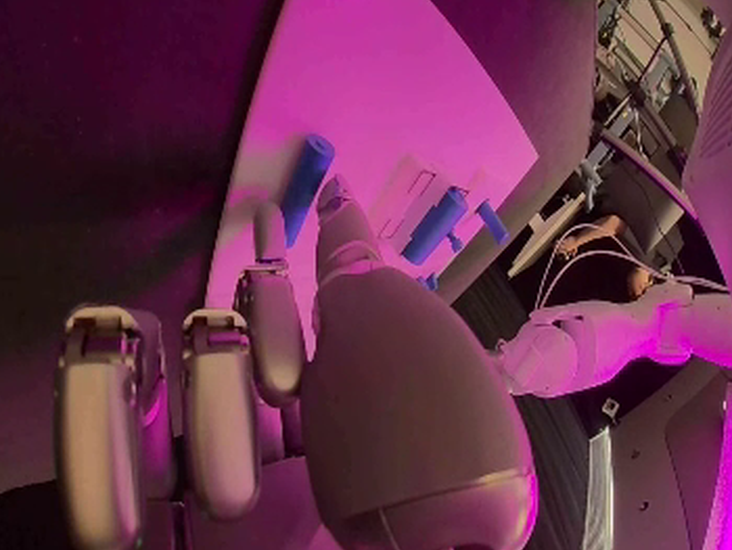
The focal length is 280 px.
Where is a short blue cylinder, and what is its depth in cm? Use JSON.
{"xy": [440, 218], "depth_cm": 19.6}
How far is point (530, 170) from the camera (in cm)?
32.9
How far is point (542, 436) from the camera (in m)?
1.631
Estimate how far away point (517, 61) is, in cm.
15.0
